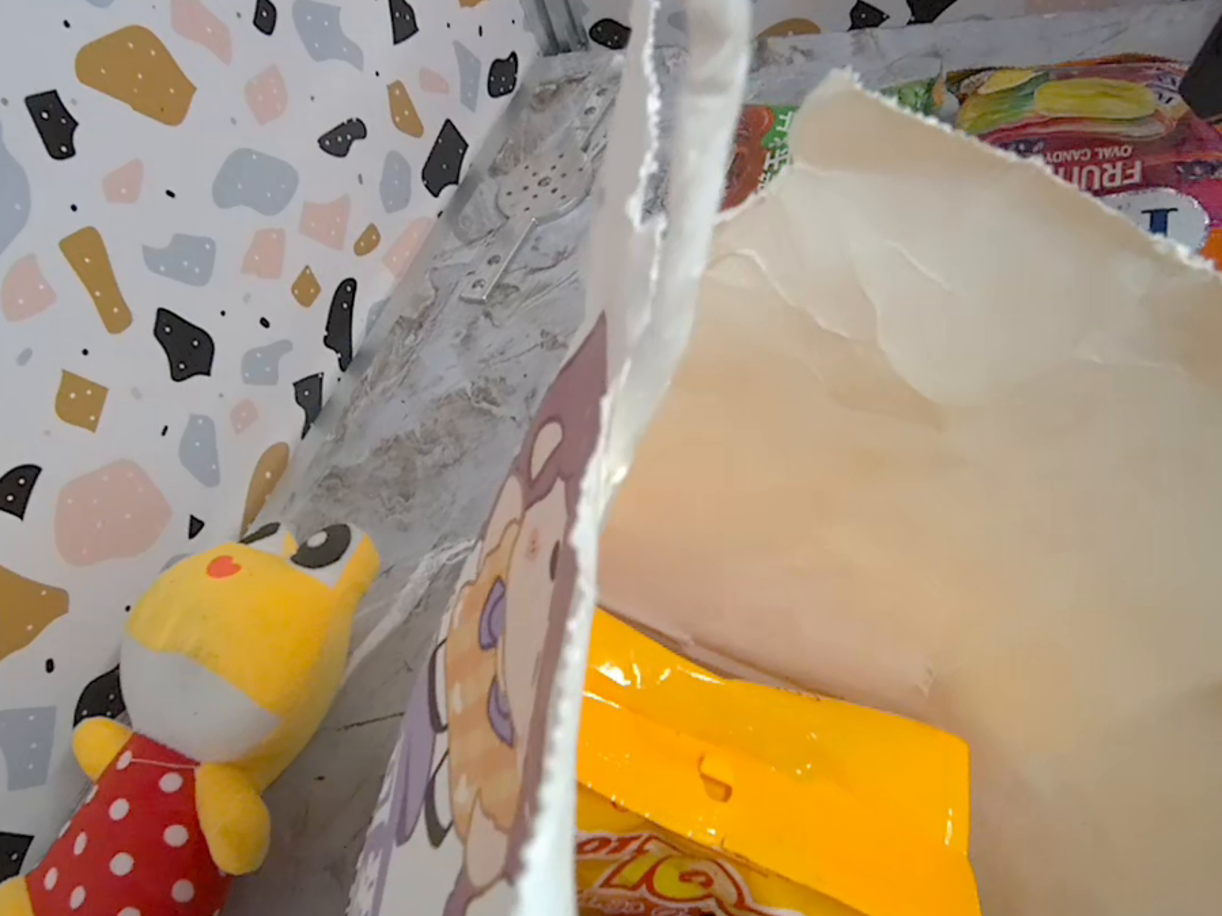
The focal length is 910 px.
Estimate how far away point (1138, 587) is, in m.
0.193
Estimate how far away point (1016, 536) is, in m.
0.202
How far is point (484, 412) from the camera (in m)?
0.507
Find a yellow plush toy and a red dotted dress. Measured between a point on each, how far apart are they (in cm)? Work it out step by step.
Yellow plush toy: at (235, 636), depth ≈ 36.6 cm
Red dotted dress: at (127, 881), depth ≈ 34.3 cm
Gap across the image ≈ 8.8 cm
Depth gap = 36.6 − 34.3 = 2.3 cm
Total distance = √(gap across the image² + depth gap²) = √(8.8² + 2.3²) = 9.1 cm
